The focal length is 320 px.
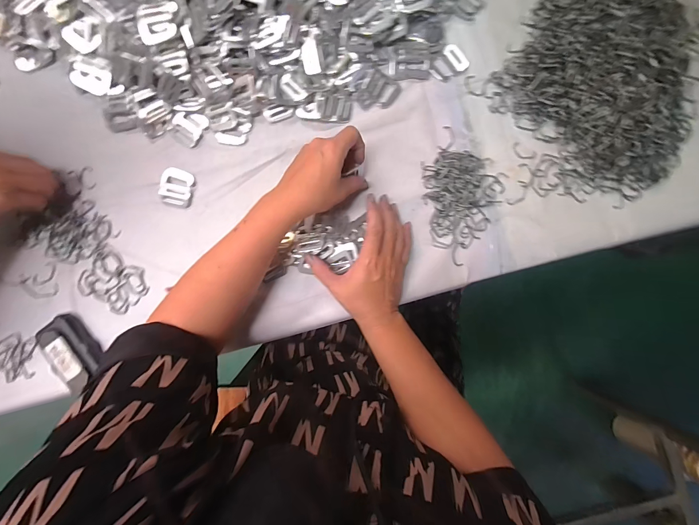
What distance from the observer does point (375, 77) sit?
0.424 m

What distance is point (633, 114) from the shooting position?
1.307ft

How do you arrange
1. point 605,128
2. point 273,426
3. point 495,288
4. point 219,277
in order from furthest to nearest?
point 495,288 > point 605,128 > point 219,277 > point 273,426

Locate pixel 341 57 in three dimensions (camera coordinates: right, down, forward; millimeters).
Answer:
(-11, -267, 422)

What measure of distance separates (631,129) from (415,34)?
29.7 centimetres

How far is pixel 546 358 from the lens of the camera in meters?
1.251

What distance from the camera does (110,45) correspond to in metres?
0.406

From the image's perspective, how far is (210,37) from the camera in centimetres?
40.0

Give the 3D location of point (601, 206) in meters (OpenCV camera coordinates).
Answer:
(0.339, -0.075, 0.436)

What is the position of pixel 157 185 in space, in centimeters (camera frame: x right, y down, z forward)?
(-25.1, -10.0, 42.5)

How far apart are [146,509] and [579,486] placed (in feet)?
5.128

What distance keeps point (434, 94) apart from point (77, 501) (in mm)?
501

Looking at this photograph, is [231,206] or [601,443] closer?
[231,206]

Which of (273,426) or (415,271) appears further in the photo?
(415,271)

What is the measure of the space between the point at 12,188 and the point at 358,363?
0.463 metres

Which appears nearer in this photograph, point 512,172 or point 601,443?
point 512,172

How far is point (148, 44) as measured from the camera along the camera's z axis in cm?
40.1

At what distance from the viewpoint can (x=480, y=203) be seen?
429mm

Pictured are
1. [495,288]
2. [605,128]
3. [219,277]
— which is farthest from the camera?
[495,288]

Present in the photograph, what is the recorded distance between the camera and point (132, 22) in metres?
0.398

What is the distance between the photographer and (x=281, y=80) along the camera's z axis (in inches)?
16.39

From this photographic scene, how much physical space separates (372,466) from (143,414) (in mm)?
182

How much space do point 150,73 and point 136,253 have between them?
0.232 meters
